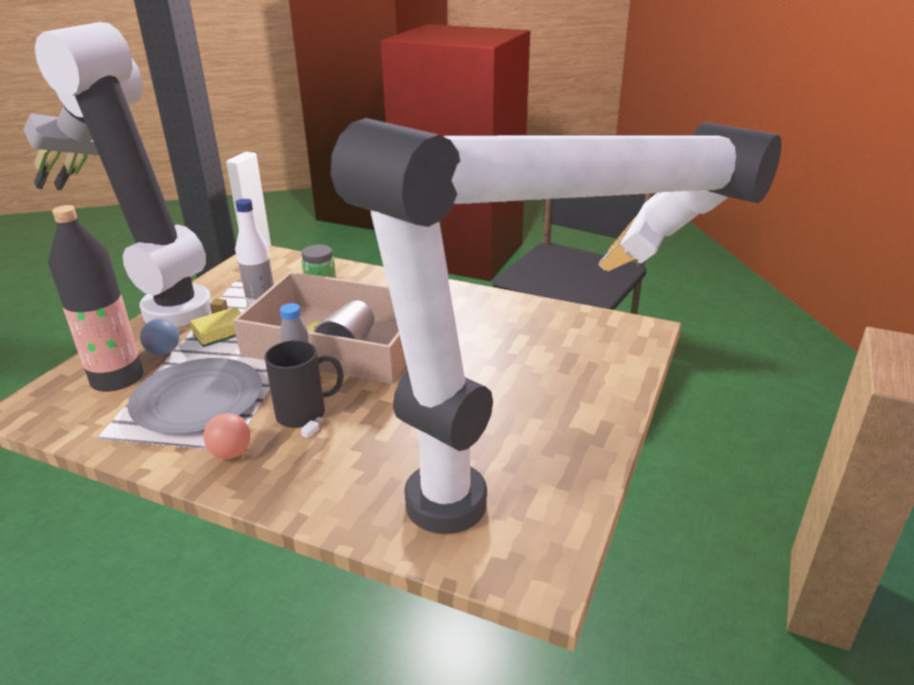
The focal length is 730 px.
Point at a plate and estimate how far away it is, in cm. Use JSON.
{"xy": [193, 395], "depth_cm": 121.2}
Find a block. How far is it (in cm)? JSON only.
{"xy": [218, 305], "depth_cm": 143.6}
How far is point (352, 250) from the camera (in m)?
3.883
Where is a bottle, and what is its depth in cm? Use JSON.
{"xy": [92, 304], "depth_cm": 114.8}
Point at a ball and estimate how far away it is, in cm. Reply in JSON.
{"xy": [227, 436], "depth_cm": 104.2}
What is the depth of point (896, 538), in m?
1.610
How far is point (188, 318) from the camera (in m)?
1.406
